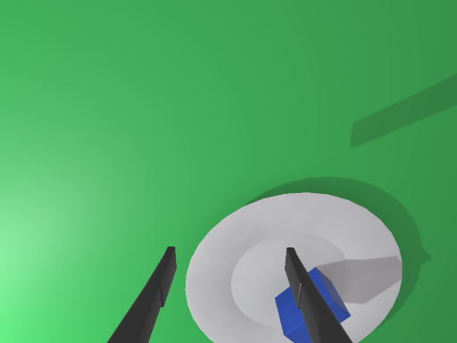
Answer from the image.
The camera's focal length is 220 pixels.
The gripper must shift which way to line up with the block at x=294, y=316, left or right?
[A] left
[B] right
[B] right
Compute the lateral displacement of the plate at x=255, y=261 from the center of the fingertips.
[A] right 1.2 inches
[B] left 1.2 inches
[A] right 1.2 inches
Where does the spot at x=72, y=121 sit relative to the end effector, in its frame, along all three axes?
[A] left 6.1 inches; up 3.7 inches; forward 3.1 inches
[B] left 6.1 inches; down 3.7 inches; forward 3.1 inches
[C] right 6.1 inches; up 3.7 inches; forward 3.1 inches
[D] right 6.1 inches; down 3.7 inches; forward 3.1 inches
[A] left 6.1 inches; up 3.7 inches; forward 3.1 inches
